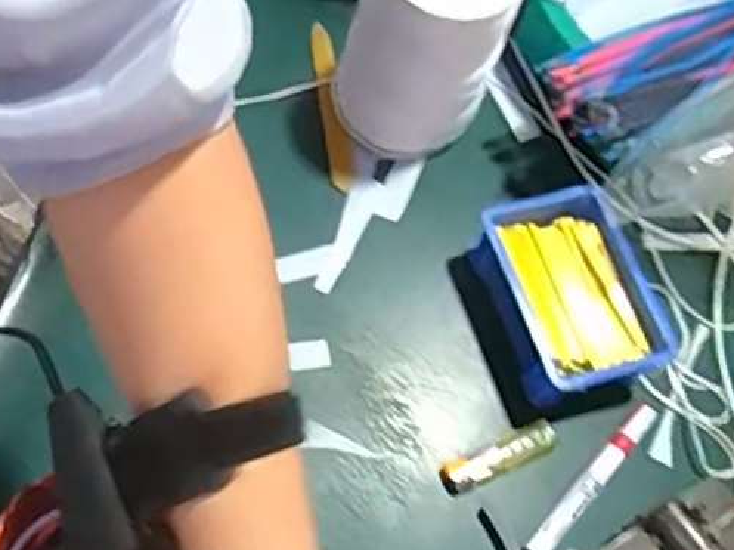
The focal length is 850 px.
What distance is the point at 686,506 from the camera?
596 millimetres

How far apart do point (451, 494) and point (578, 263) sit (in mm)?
204

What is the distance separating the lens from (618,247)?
27.11 inches

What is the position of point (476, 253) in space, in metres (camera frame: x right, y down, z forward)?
(0.082, -0.014, 0.708)

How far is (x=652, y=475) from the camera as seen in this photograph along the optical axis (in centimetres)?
65.1

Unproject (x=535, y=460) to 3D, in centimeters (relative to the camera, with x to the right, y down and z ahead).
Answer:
(12.0, 13.9, 64.5)

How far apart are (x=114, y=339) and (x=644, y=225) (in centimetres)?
54.3

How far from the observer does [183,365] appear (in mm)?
302

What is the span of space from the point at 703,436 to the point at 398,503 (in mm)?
238

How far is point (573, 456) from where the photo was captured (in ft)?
2.120

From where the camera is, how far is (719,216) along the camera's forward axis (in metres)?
0.757

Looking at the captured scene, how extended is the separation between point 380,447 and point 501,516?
0.321 ft

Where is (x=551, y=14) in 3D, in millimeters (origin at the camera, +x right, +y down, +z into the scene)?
(142, -205, 745)

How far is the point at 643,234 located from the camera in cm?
74.9

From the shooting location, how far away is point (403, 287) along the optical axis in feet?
2.300

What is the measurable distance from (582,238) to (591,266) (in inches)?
0.88

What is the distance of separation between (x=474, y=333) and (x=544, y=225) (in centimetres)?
9.7

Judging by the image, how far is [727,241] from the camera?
2.477ft
